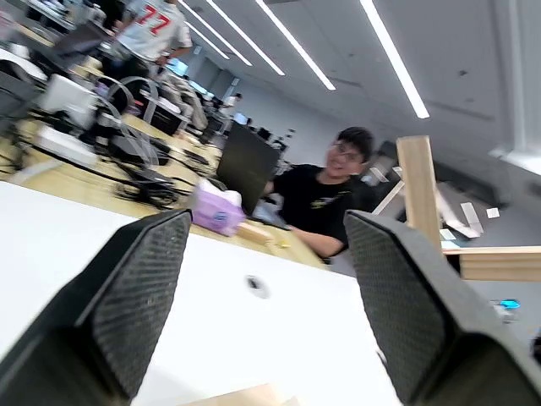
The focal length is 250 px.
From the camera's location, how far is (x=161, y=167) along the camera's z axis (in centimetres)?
77.1

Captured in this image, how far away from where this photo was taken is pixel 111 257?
2.36 inches

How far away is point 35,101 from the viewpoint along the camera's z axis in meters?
0.55

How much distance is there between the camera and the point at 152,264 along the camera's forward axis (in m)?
0.07

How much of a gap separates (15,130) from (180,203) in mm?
312

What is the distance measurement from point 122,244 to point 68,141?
0.58m

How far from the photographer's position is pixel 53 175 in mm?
431

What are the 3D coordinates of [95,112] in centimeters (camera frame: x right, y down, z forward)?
(-37.3, -20.7, 54.9)

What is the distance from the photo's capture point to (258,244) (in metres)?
0.72

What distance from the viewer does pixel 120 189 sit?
20.47 inches

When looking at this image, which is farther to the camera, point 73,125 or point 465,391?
point 73,125

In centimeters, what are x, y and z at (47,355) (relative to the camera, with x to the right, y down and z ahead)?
(-3.9, 2.5, 4.4)

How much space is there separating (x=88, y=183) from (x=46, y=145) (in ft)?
0.33

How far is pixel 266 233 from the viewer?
73.4 cm

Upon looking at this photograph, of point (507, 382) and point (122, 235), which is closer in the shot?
point (507, 382)

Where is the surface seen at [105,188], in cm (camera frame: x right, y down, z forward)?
(-31.6, -4.1, 49.3)

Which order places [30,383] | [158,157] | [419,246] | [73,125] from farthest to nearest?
[158,157] → [73,125] → [419,246] → [30,383]

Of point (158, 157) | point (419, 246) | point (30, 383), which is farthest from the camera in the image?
point (158, 157)

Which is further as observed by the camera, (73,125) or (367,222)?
(73,125)

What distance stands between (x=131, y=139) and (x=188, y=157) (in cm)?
40.2

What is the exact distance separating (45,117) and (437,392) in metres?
0.71

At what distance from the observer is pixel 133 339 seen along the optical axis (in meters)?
0.06

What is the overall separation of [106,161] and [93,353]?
62.5cm
